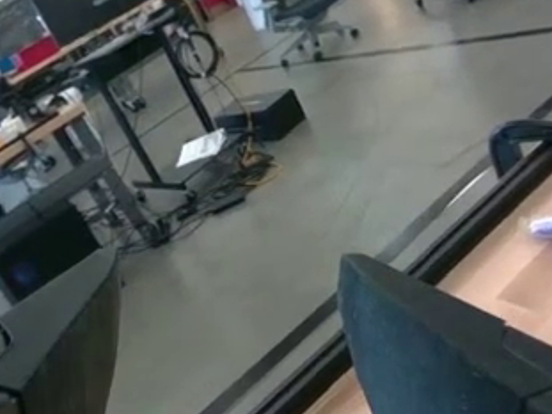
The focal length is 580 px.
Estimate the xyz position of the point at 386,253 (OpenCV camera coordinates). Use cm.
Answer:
(38.2, 16.2, 216.8)

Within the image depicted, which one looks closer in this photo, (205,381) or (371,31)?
(205,381)

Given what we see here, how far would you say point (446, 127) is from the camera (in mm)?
2761

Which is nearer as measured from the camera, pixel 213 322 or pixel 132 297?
pixel 213 322

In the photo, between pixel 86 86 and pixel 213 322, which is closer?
pixel 213 322

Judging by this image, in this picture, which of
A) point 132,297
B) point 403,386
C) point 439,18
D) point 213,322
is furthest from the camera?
point 439,18

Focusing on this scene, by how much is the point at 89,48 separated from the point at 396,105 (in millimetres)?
1728

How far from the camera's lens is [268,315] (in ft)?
7.007

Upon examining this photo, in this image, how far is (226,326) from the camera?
2.184 m

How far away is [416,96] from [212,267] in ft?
4.805

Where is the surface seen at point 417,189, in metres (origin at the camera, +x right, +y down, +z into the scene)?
(0.555, -0.075, 2.429)

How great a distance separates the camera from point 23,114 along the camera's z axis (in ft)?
9.640

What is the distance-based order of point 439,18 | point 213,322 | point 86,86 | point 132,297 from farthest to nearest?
1. point 439,18
2. point 86,86
3. point 132,297
4. point 213,322

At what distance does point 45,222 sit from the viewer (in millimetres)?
2490

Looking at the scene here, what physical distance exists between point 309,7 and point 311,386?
169.14 inches

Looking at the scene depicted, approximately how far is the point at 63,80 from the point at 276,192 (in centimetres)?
132.5

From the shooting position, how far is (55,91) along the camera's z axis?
3.014 meters

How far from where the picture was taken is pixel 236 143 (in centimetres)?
346.2

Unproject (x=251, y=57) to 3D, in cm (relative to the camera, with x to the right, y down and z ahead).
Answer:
(-23.3, -134.4, 515.1)

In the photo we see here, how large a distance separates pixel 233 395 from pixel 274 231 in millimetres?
922

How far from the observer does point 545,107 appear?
2545 millimetres

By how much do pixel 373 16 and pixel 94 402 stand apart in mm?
5087

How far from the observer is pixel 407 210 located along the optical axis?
2345 millimetres
